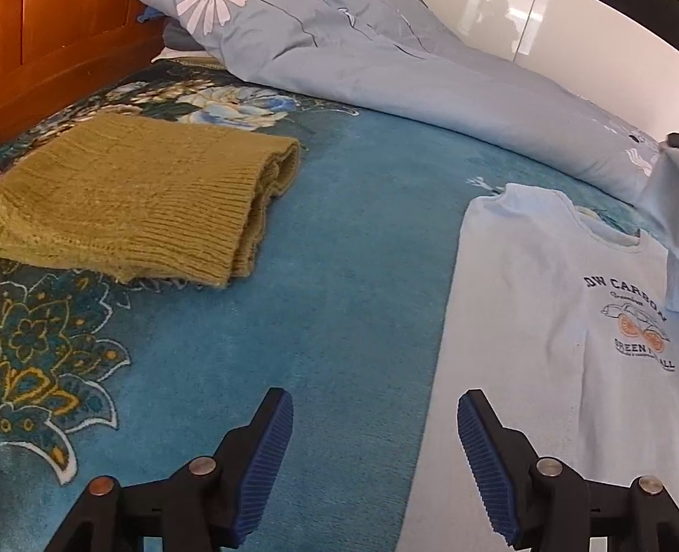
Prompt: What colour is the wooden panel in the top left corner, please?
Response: The wooden panel is reddish-brown.

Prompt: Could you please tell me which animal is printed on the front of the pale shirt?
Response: The print on the shirt actually shows a car with lettering, not an animal.

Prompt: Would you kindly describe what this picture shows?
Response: A two-fingered gripper is held over a teal floral bed covering, with a folded mustard knit garment on the left, a pale printed shirt on the right and a light blue-grey duvet behind them.

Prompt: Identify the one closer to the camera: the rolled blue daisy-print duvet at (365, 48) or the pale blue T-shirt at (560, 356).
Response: The pale blue T-shirt

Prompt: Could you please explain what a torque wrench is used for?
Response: A torque wrench is used to tighten a bolt or nut to a specific torque.

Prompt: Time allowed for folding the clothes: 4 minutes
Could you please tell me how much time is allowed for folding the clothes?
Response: 4 minutes.

